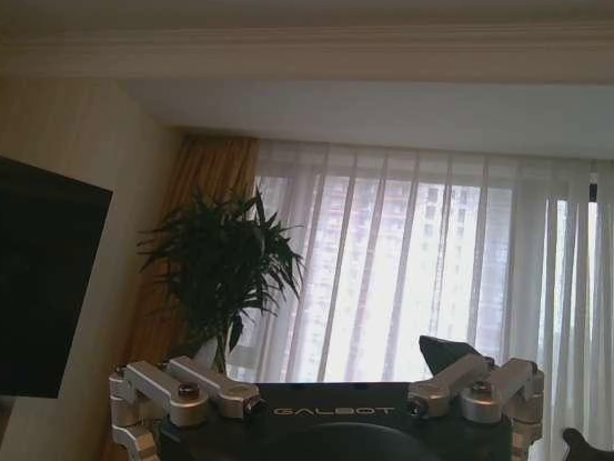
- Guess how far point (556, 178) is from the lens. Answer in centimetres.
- 245.9 cm.
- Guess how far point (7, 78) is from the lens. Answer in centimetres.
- 233.2 cm.
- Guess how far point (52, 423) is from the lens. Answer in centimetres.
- 205.5 cm.
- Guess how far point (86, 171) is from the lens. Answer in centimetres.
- 213.6 cm.
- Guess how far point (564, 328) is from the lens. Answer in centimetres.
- 224.4 cm.
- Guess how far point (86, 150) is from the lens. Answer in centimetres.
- 213.9 cm.
